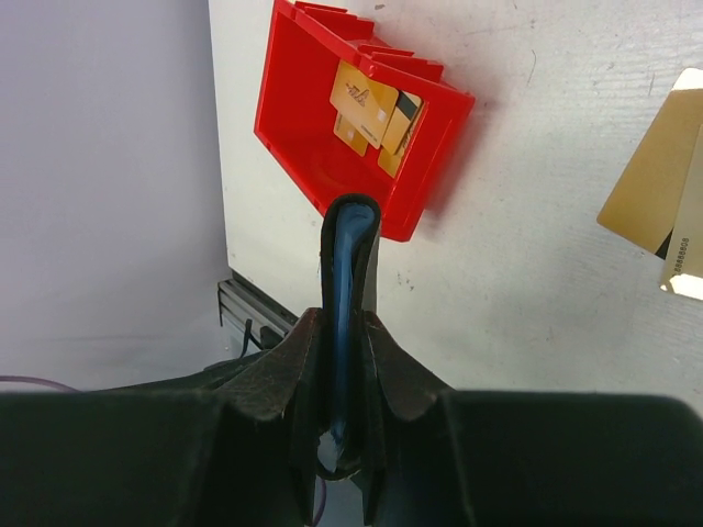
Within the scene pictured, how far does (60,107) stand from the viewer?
604 mm

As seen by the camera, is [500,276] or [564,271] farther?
[500,276]

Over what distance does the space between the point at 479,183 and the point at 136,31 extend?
0.60m

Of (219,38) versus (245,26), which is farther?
(219,38)

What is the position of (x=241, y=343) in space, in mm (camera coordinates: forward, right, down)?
(770, -193, 145)

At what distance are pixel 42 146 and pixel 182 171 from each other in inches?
7.74

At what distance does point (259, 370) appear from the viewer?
8.8 cm

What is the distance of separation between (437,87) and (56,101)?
1.919 feet

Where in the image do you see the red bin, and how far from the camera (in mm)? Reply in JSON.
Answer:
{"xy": [297, 121], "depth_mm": 408}

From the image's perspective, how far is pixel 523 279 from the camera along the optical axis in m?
0.29

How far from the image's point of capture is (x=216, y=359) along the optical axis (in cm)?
85.9

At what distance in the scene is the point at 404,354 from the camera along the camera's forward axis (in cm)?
9.9

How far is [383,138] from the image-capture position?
36.5 centimetres

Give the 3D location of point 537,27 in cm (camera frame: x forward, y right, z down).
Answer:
(25.2, 11.1, -13.8)

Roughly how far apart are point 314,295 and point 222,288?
329mm

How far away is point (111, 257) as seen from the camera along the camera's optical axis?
69.4cm

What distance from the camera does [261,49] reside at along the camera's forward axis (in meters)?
0.52

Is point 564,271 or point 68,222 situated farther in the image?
point 68,222
